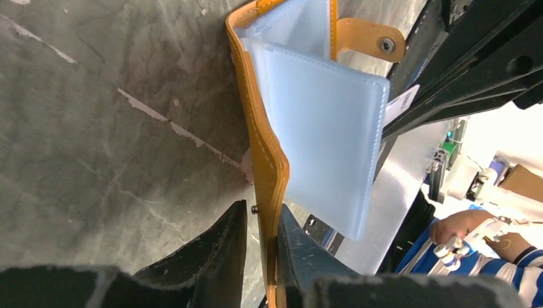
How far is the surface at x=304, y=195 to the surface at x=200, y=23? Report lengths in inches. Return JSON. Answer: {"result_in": 3.8}
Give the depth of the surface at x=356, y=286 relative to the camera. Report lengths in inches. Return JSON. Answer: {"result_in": 1.3}
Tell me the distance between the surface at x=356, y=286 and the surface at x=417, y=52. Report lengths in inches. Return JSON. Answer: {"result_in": 14.8}
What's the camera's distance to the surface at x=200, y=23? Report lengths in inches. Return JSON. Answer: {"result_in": 5.3}
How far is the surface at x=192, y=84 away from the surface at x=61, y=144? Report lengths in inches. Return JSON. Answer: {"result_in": 2.1}
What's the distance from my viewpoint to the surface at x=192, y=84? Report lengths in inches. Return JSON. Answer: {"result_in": 5.6}
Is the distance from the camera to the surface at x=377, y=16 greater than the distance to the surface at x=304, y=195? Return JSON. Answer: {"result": true}
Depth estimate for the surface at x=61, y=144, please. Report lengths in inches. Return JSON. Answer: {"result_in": 4.3}
